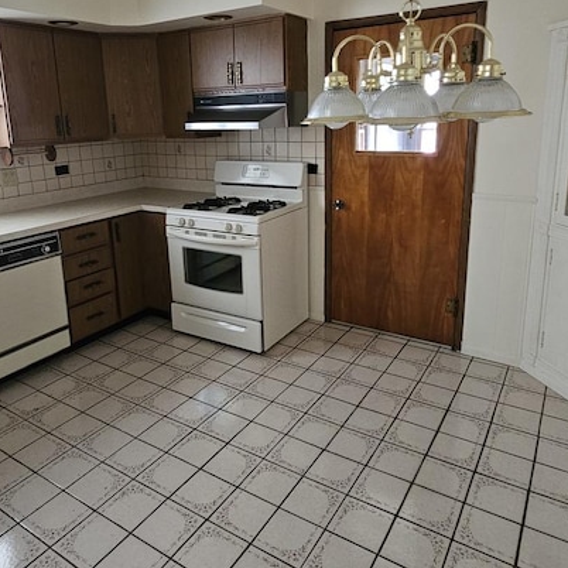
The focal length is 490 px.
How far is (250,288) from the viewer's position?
321 cm

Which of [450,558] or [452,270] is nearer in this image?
[450,558]

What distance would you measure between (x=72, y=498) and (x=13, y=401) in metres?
0.95

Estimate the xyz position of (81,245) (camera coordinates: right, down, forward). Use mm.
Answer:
(-1345, -263, 3176)

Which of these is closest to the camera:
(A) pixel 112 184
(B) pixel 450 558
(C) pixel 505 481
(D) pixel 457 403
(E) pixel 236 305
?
(B) pixel 450 558

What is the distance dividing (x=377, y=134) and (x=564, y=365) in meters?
1.68

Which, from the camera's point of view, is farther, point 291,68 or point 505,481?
point 291,68

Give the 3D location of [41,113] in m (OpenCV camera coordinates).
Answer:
(-1.61, -1.13, 3.05)

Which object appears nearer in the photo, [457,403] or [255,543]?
[255,543]

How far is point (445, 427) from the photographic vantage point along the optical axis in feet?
8.54

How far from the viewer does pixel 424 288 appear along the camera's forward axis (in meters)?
3.31

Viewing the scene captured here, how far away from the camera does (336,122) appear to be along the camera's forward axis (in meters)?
1.28

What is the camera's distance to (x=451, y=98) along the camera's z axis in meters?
1.34

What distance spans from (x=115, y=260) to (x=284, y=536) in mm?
2195

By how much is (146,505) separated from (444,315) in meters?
2.11

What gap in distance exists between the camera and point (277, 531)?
2019 mm

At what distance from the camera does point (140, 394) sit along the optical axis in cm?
288

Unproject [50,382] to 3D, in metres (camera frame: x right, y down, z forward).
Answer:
(-1.42, 0.58, 3.01)

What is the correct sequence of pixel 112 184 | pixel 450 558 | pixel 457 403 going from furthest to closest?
1. pixel 112 184
2. pixel 457 403
3. pixel 450 558

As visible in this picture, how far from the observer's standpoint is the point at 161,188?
166 inches

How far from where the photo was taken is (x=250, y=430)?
258cm

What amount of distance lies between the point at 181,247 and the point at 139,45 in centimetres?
156

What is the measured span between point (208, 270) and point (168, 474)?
1446 mm
